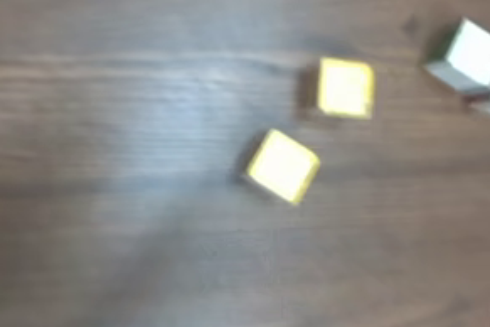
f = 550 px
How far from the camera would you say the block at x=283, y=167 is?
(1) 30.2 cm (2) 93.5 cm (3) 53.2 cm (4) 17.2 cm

1

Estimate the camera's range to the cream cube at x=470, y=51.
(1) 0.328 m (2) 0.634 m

1

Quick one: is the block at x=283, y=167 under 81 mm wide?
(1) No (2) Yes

2

